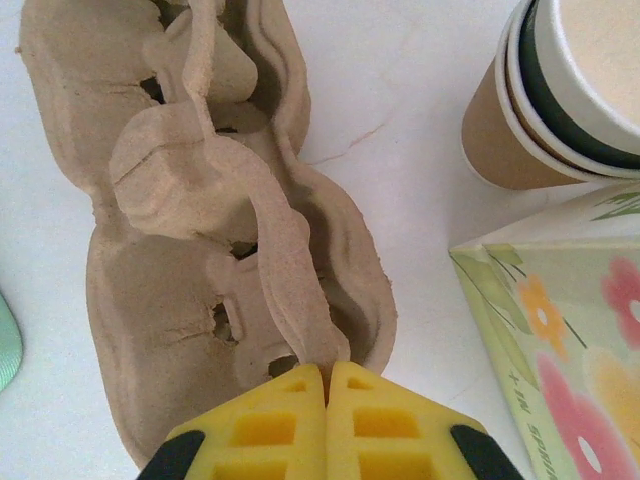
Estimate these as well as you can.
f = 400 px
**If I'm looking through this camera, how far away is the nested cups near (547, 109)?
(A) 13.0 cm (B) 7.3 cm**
A

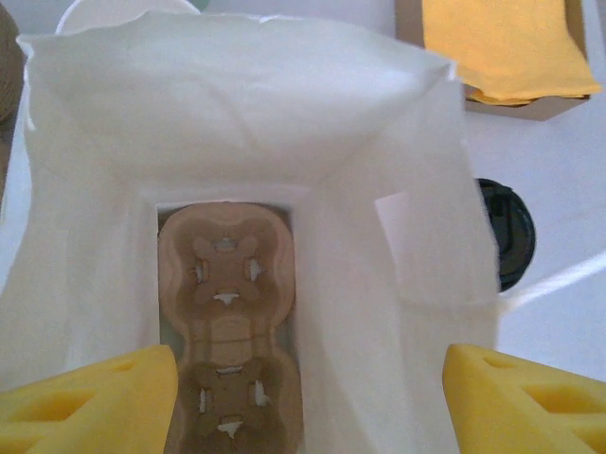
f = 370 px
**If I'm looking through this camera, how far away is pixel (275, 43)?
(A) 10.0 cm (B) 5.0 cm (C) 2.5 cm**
A

